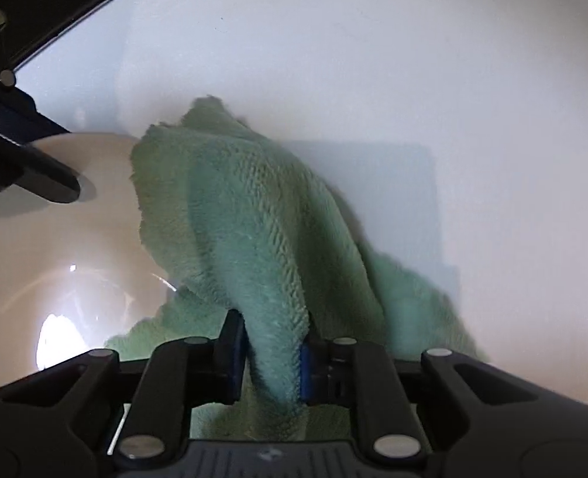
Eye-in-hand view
Distance between the spot at pixel (457, 277) and the spot at pixel (491, 398) please
Give it in centimetres. Number only. 14.9
The spot at pixel (148, 417) is how far from the camera in centimetres? Number only. 6.3
How much distance separates the camera from the spot at pixel (457, 277) in centimetres? Number only. 21.4
Which lies at the greater depth: the spot at pixel (382, 189) or the spot at pixel (491, 398)? spot at pixel (382, 189)
How far back from the lens is the spot at pixel (17, 117) in centimetres? Number only. 15.7
How far does the spot at pixel (378, 136) lie from the point of view of this shot in centimetres? Number only. 23.6
Please tell me the depth of the spot at pixel (47, 111) as seen from the camera. Give it in centimetres. Number only. 23.4
Could you tell me how far apart the spot at pixel (47, 111) and the spot at pixel (382, 189) really are in centimetres? Number only. 21.1
